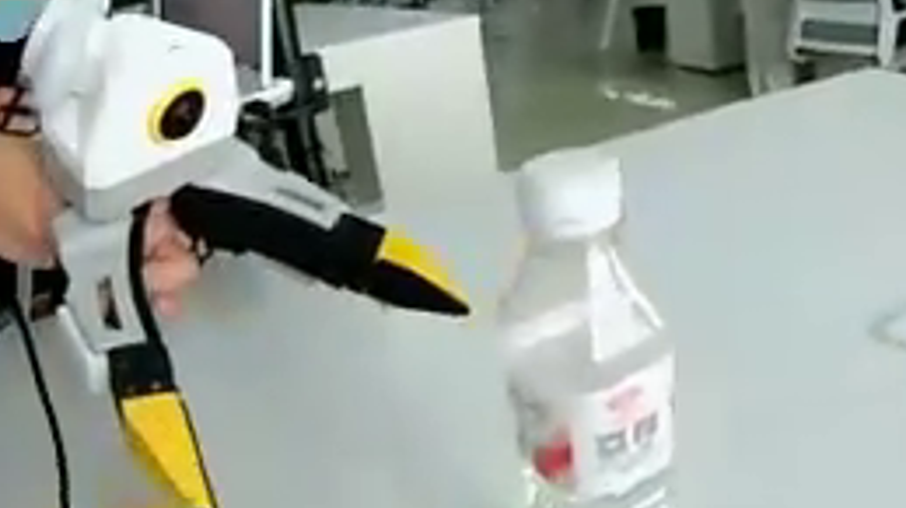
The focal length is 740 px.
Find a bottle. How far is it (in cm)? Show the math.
Pixel: (585, 338)
Edges: (510, 374), (673, 355)
Span in the image = sqrt((673 - 510)**2 + (374 - 355)**2) = 164 px
Real span ~ 5.4 cm
Distance = focal length * real span / span in the image = 740 * 5.4 / 164 = 24.4 cm
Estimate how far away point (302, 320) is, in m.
0.509
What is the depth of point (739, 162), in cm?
72.5
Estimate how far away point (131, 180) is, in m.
0.240
